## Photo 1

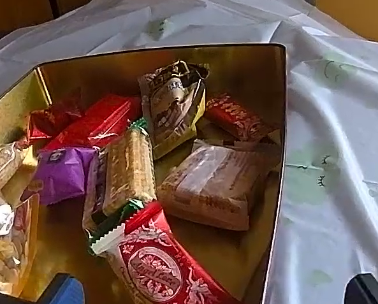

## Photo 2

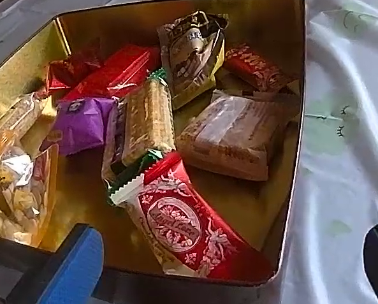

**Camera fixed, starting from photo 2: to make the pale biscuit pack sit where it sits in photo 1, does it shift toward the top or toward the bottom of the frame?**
toward the bottom

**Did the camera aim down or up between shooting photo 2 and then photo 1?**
up

